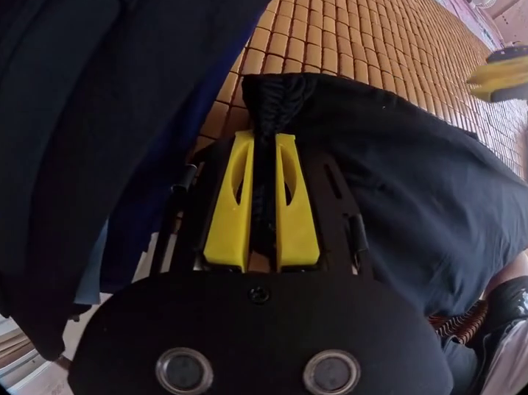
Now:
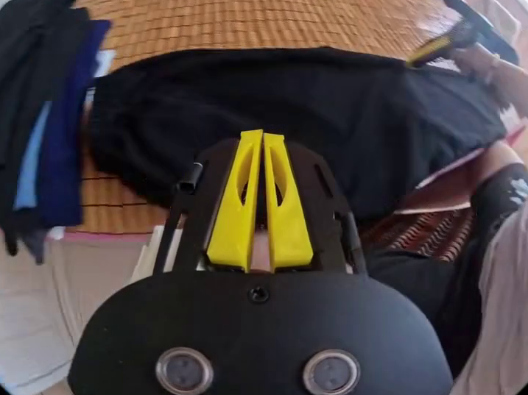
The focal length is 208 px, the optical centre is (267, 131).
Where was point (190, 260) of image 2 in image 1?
on the gripper
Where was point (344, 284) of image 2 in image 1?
on the gripper
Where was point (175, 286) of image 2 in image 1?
on the gripper
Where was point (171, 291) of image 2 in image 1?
on the gripper
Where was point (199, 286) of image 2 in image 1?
on the gripper
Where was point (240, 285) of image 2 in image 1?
on the gripper
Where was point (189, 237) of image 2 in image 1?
on the gripper
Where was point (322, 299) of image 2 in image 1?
on the gripper
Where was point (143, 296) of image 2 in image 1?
on the gripper
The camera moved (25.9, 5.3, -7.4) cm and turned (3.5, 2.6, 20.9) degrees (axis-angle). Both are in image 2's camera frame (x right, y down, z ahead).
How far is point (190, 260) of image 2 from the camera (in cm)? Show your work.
Match in image 1: it moves with the camera, so can't triangulate
Estimated depth ~ 5.7 cm
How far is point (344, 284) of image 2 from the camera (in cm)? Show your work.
Match in image 1: it moves with the camera, so can't triangulate
Estimated depth ~ 4.7 cm
